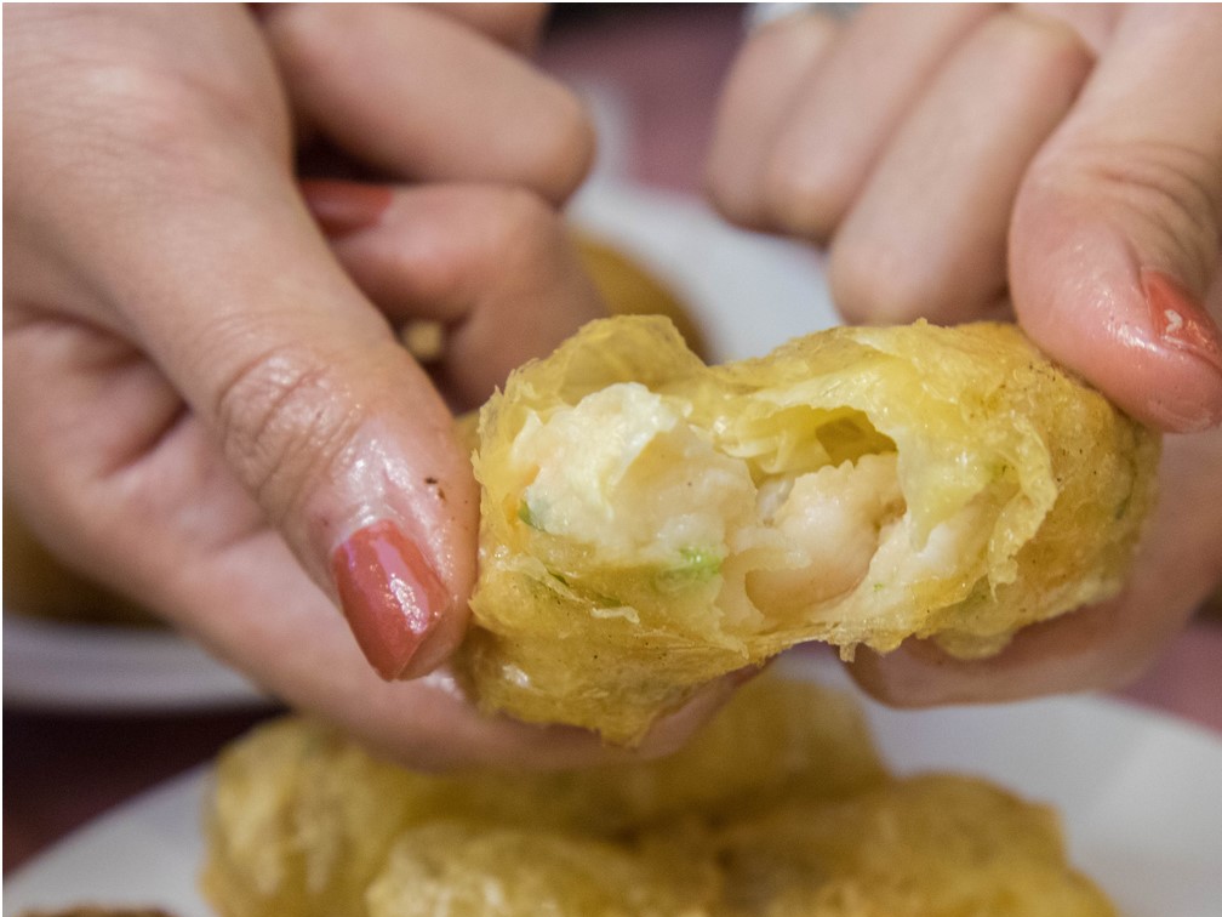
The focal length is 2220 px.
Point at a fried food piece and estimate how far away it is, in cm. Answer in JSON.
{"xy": [754, 913], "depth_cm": 26.5}
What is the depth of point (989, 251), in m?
0.262
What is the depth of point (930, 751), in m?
0.315
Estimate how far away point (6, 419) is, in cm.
26.8
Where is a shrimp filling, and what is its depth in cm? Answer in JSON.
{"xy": [729, 510], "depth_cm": 19.6}
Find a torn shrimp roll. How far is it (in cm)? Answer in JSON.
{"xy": [783, 512], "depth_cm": 19.8}
